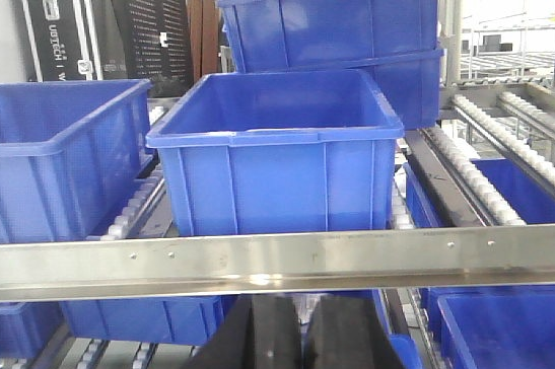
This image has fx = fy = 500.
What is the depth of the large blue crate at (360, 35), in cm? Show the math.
Actual span ≈ 43.5 cm
Edge pixels: (227, 35), (436, 35)
Span in pixels = 436 - 227 = 209 px
Depth = focal length × actual span / span in pixels = 500 × 43.5 / 209 = 104.1 cm
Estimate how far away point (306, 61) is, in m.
1.090
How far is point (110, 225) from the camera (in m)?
0.853
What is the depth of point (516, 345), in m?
1.298
